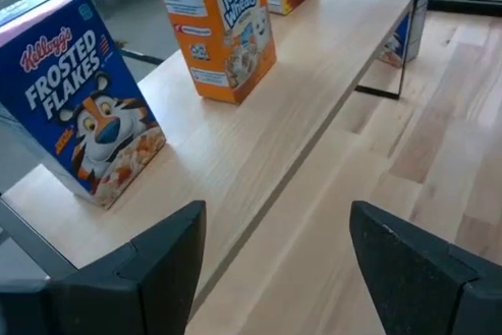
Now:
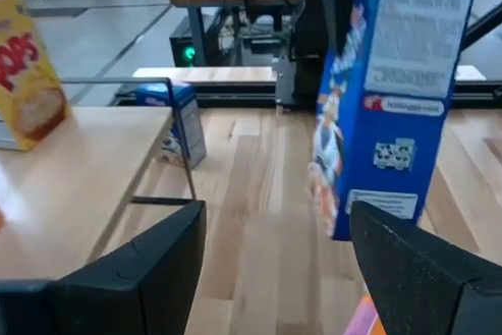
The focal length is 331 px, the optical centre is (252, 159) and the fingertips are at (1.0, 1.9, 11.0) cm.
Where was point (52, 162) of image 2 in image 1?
[297, 32]
